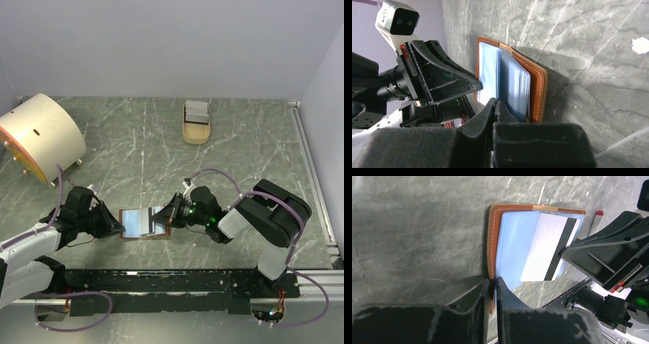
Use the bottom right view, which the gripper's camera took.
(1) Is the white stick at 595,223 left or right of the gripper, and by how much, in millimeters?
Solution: Right 192 mm.
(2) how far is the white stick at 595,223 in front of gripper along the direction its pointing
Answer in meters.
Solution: 0.164 m.
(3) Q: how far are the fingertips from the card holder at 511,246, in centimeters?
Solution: 3.6 cm.
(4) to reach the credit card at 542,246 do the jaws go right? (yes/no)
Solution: Yes.
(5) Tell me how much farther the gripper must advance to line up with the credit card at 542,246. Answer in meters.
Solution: 0.044 m.
